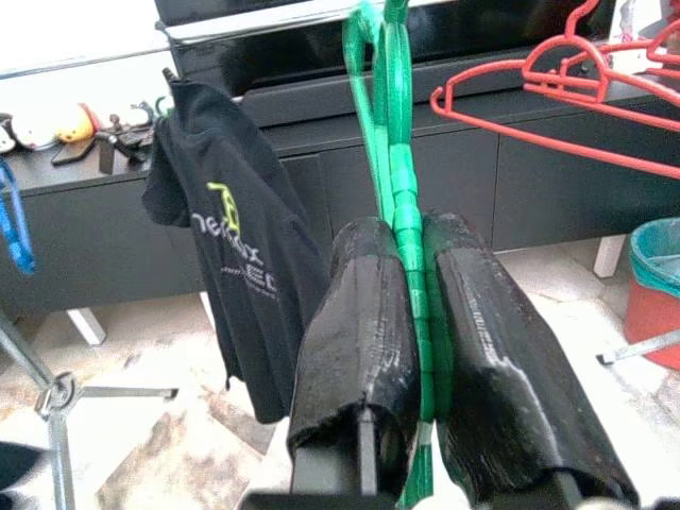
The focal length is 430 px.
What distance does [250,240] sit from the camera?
50.0 centimetres

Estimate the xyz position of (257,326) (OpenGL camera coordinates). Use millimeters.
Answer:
(-124, -108, -626)

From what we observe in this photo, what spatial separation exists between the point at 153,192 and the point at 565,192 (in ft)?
2.76

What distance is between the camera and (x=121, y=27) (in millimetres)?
1086

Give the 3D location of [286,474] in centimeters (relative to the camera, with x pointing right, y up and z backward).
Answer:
(-11.6, -45.5, -87.9)

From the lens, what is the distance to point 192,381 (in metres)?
1.12

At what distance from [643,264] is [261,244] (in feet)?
2.68

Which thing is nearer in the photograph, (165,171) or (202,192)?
(202,192)

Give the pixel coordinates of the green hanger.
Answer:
[394,160]

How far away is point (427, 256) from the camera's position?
0.08 m

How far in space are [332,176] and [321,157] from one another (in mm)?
48

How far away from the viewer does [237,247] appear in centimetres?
53.3

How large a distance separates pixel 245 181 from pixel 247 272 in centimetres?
14.4

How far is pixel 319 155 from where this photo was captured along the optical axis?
2.829 ft

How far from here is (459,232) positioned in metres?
0.08

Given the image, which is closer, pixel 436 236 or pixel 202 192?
pixel 436 236

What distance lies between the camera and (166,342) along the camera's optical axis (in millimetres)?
1258

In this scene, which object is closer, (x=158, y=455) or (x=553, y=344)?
(x=553, y=344)
